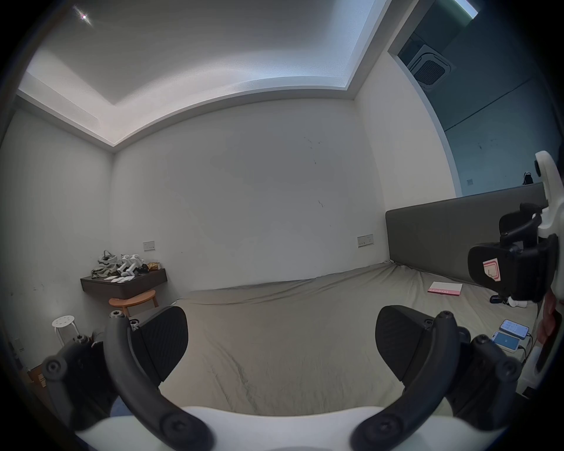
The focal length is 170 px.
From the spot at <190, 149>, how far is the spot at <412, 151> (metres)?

2.03 m.

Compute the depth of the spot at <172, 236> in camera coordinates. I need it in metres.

1.42 m.

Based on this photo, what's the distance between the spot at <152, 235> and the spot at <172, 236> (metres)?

0.28 m.

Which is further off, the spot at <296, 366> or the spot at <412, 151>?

The spot at <412, 151>.

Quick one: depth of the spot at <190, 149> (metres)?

1.44 m.

